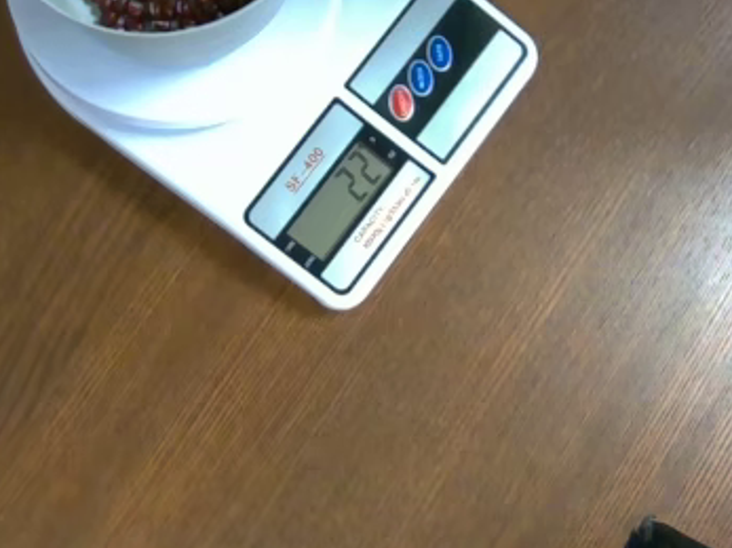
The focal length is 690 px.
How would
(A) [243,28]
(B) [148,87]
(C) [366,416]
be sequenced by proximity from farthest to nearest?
(C) [366,416], (B) [148,87], (A) [243,28]

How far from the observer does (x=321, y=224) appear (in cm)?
29.4

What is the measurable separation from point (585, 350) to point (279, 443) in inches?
5.58

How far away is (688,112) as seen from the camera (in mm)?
337

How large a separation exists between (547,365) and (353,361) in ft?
0.283

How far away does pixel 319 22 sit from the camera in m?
0.297

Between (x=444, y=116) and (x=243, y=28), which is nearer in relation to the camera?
(x=243, y=28)

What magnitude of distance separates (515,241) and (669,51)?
0.121m

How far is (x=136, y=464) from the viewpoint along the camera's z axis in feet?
0.940

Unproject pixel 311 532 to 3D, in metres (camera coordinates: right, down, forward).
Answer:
(-0.024, 0.111, 0.288)

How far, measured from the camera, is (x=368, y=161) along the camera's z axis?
301 mm

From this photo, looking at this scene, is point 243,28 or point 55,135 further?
point 55,135

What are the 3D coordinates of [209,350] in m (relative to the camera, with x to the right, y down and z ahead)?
(-0.069, 0.034, 0.298)

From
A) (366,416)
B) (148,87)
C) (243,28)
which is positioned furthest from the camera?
(366,416)

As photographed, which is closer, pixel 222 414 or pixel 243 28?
pixel 243 28

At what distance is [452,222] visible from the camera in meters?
0.318

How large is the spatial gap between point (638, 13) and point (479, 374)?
0.191 metres

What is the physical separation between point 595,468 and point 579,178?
0.131 m

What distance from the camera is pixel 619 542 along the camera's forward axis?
0.298m

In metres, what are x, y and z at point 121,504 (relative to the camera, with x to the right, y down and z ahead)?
(-0.105, 0.100, 0.283)

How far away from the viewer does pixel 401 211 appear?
0.301 metres

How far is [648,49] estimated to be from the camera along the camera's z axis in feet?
1.121

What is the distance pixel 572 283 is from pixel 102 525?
0.233 meters
